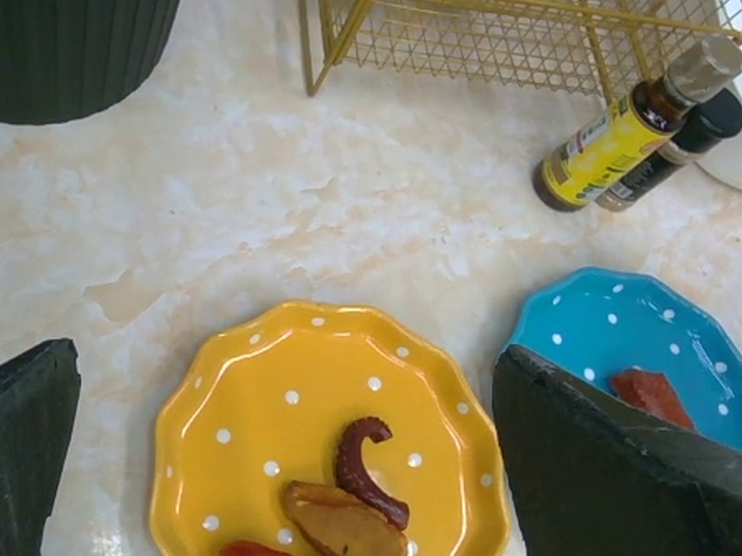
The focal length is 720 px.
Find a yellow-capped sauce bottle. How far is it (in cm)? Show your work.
Location: (595, 158)
Edges: (543, 199), (736, 45)
Size in pixels = √((736 - 543)² + (199 - 45)²) = 247 px
True size ≈ 15.0 cm
Distance = focal length × true size / size in pixels = 720 × 15.0 / 247 = 43.7 cm
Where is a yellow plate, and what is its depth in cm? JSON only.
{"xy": [312, 368], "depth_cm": 40.6}
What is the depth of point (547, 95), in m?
0.55
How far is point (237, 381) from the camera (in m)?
0.39
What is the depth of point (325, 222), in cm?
45.6
